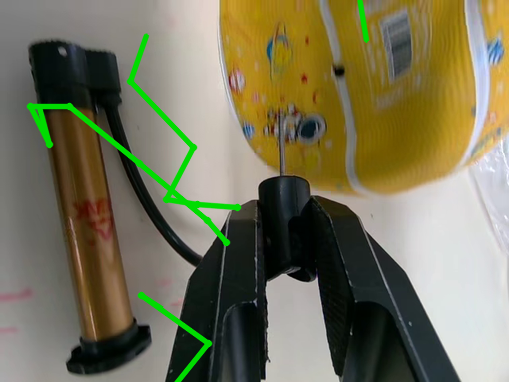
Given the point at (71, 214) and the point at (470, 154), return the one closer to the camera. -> the point at (470, 154)
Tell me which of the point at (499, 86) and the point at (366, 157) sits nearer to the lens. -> the point at (499, 86)
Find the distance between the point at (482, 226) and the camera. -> 32.8 cm
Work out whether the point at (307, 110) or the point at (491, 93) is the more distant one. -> the point at (307, 110)
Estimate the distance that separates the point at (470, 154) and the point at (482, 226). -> 25.6 cm
